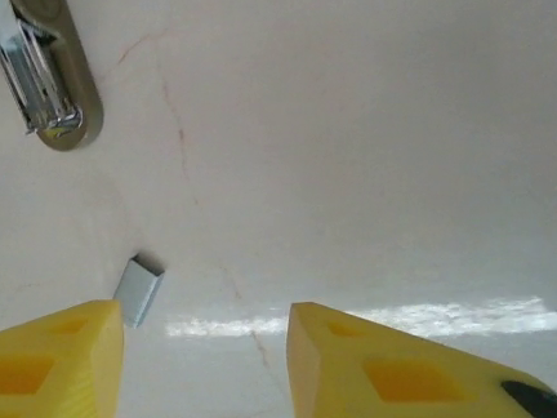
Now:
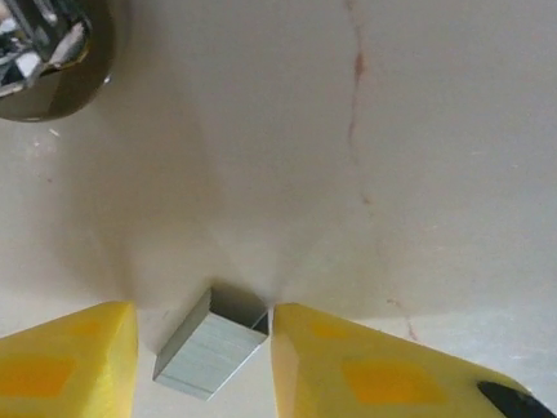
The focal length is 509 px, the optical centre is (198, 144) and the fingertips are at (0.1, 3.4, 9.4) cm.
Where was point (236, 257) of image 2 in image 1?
[148, 234]
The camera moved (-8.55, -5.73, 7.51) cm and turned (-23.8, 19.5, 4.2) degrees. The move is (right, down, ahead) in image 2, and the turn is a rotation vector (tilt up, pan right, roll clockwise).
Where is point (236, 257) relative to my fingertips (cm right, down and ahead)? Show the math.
Match in image 1: (148, 234)
Lens distortion: small
With the camera's turn undone = (148, 234) rotated by (23.8, -19.5, -4.2) degrees = (-46, 26)
Disparity in x = -46 − 236 = -282 px
Pixels from centre = -46 − 198 = -244 px
Depth = (focal length × move right − pixels from centre × move ahead) / disparity = (509 × (-8.55) − (-244) × 7.51) / (-282) = (-4351.95 − (-1832.44)) / (-282) = -2519.51 / (-282) = 8.9 cm
Right of the camera = (x − centre x) × depth / focal length = (236 − 198) × 8.9 / 509 = 0.7 cm
Down from the camera = (y − centre y) × depth / focal length = (257 − 144) × 8.9 / 509 = 2.0 cm
From the fingertips = (right, down, depth) − fingertips = (0.7, 2.0, 8.9) − (0.1, 3.4, 9.4) = (0.6, -1.4, -0.5) cm
Would closing now pinch that exact spot? maybe
